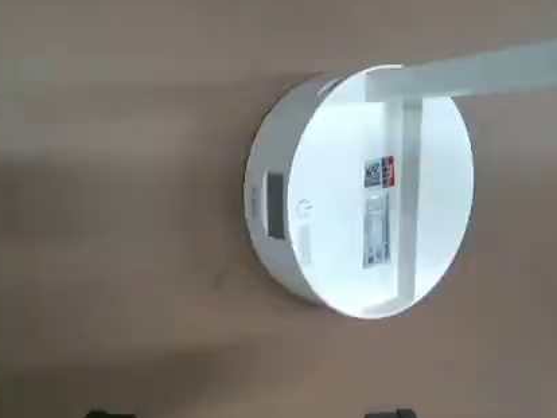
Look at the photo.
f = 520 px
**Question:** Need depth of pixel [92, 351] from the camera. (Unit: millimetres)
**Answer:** The depth at pixel [92, 351] is 210 millimetres.

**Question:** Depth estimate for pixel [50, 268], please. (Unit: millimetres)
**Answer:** Pixel [50, 268] appears at a camera distance of 199 millimetres.

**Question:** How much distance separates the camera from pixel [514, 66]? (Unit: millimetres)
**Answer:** Pixel [514, 66] lies at roughly 167 millimetres from the camera.

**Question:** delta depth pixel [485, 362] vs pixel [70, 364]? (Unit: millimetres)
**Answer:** Pixel [485, 362] is more remote from the camera than pixel [70, 364] by 154 millimetres.

